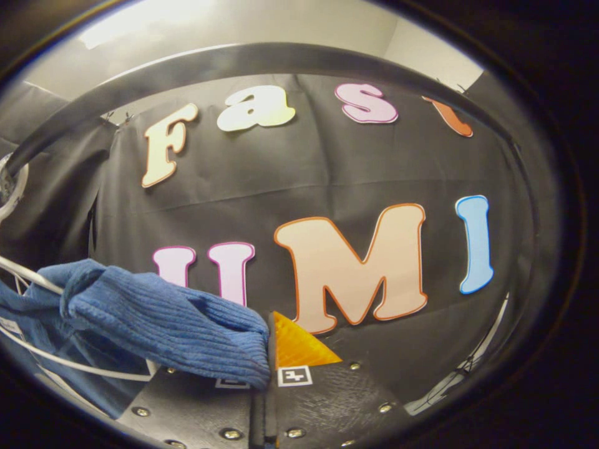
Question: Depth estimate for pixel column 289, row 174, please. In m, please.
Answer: around 0.579 m

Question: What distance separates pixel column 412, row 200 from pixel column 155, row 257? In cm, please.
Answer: around 84.0 cm

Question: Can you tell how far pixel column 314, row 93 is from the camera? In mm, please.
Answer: around 633 mm

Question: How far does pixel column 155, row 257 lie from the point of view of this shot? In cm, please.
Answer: around 55.0 cm

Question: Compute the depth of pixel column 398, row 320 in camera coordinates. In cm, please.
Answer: around 41.6 cm

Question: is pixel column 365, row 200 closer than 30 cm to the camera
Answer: no

